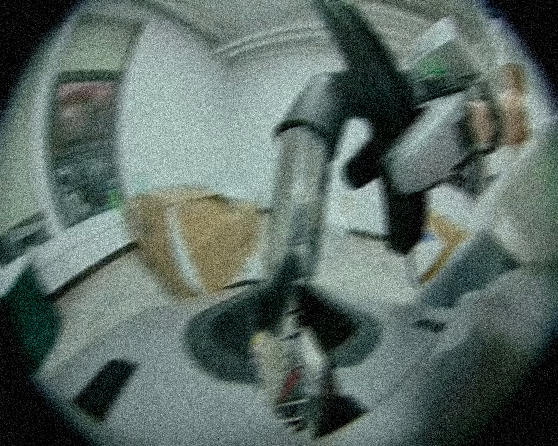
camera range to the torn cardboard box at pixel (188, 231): 51.6 cm
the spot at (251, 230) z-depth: 109.3 cm
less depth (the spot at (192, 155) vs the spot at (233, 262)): the spot at (233, 262)
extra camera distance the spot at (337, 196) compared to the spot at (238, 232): 47.7 cm
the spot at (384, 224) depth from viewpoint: 152.0 cm
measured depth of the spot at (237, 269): 96.5 cm
